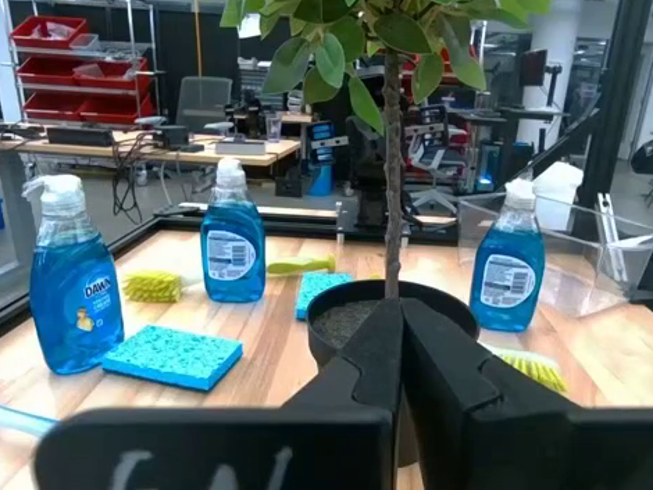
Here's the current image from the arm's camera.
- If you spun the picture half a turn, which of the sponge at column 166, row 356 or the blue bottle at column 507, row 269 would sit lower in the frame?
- The blue bottle.
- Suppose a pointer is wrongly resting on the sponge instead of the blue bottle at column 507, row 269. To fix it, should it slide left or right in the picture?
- Right.
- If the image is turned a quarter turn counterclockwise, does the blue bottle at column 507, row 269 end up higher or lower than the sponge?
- Higher.
